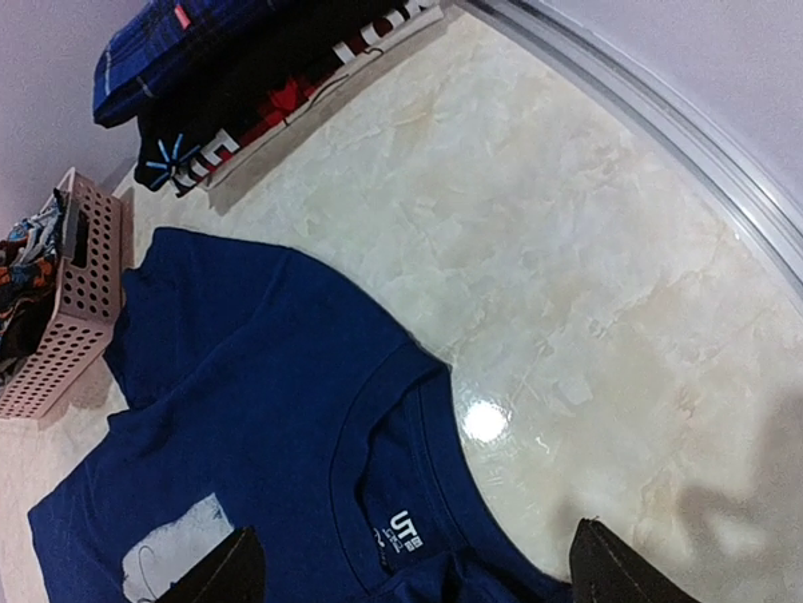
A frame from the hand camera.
> In this frame, does nudging the gripper right put more distance between it and the cloth at (183, 121)?
yes
> Locate the navy garment at (286, 404) first; is the pink basket at (87, 304) on its left or right side in the image?
left
> To get the cloth at (183, 121) onto the navy garment at (286, 404), is the required image direction down or up?
down
